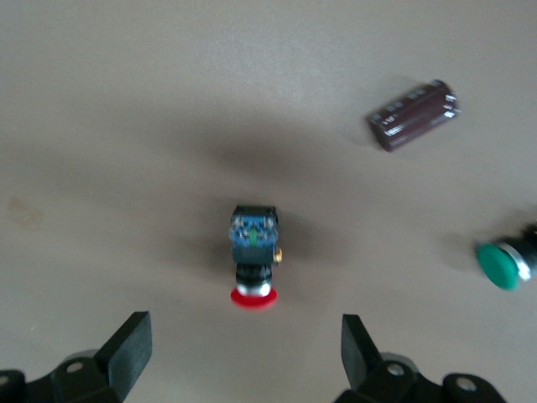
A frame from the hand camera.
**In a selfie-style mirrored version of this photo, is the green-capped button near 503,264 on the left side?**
yes

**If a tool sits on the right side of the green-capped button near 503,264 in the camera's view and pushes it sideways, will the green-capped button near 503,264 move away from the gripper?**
no

